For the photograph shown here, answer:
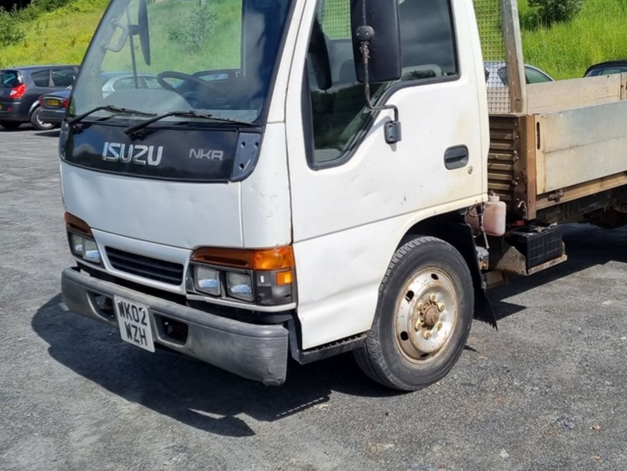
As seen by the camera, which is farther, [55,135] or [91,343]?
[55,135]

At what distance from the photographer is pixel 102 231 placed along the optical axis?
14.1 ft

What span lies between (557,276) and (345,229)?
3.48m

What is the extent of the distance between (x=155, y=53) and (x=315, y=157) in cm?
118

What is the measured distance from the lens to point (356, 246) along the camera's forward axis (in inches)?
154

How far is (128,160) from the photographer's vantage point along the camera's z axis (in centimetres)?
398

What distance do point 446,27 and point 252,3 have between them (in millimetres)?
1156

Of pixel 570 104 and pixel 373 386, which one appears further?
pixel 570 104

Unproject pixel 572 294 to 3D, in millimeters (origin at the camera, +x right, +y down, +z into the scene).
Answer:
(2047, 461, 6188)

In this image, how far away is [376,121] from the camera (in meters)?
3.94

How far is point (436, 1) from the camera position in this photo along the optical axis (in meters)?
4.37

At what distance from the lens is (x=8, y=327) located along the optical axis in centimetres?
581

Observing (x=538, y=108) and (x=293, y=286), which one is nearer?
(x=293, y=286)

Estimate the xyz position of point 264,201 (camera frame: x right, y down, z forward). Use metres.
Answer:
(-0.21, -0.15, 3.50)

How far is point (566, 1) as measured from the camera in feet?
76.6

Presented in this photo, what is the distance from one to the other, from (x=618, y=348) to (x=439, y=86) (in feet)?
6.88

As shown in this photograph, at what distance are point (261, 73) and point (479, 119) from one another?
4.74 feet

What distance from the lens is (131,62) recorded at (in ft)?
14.3

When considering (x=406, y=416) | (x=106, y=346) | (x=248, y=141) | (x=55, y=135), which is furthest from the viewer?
(x=55, y=135)

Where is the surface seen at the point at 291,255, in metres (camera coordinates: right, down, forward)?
(-0.10, 0.09, 3.61)

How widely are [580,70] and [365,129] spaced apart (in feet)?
56.1

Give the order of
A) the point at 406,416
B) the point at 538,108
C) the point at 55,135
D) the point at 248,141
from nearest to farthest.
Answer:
the point at 248,141 → the point at 406,416 → the point at 538,108 → the point at 55,135

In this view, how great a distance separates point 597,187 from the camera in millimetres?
5269
